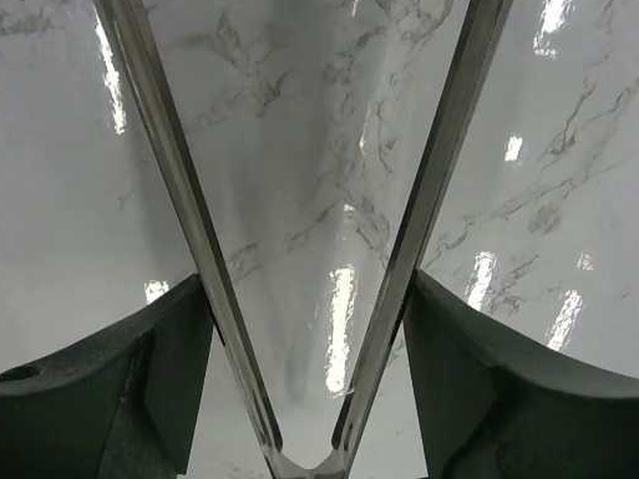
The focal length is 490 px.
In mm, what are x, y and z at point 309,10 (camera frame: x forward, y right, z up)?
(125, -3, 60)

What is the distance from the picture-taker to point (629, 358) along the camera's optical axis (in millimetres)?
243

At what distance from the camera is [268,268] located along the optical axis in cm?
17.0

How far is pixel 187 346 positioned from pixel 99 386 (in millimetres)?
49

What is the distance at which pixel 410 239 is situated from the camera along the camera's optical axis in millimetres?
172

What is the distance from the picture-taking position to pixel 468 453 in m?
0.092

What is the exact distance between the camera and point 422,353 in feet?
0.421

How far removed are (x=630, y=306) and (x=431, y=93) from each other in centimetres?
14.9

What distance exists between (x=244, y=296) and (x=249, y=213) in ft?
0.114

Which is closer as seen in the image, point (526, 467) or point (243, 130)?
point (526, 467)

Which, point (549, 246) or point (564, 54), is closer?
point (564, 54)

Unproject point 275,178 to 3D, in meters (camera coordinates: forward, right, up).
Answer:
(0.151, -0.014, 0.019)

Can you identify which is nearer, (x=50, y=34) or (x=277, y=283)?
(x=50, y=34)

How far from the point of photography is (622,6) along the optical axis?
0.139 metres

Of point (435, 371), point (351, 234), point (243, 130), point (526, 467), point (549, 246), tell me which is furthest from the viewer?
point (549, 246)

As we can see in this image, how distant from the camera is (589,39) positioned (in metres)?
0.143

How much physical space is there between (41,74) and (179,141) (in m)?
0.038

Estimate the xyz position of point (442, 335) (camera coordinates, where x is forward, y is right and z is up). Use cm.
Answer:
(10.8, 2.7, -2.1)

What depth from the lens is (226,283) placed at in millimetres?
171

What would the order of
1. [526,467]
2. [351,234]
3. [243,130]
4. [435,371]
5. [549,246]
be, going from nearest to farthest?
[526,467]
[435,371]
[243,130]
[351,234]
[549,246]

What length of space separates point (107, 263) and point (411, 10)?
12.0 centimetres

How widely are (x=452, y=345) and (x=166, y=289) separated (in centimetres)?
10.4

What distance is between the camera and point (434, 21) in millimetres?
132
